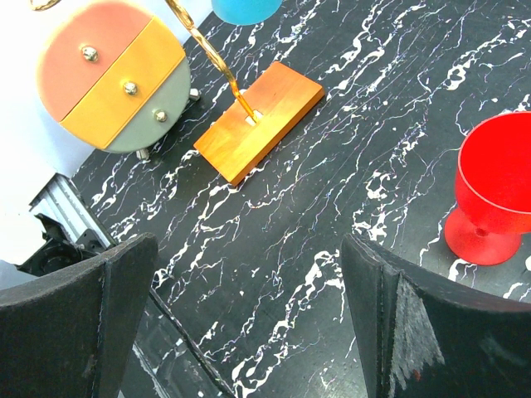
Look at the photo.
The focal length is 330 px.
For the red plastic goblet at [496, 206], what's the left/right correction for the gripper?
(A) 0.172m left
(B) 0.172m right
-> B
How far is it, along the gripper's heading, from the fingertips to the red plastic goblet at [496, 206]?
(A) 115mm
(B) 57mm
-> B
